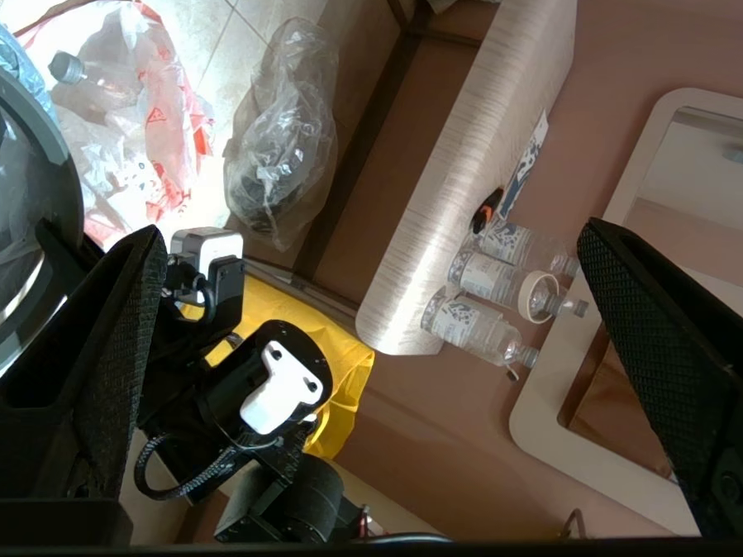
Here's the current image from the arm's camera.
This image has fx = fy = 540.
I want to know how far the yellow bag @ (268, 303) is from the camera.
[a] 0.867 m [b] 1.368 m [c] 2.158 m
[a] 0.867 m
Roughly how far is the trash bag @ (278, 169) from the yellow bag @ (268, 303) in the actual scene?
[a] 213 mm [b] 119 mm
[a] 213 mm
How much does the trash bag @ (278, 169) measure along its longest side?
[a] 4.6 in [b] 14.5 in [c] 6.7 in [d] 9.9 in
[b] 14.5 in
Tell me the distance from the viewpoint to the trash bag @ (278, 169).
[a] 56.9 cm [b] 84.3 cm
[b] 84.3 cm
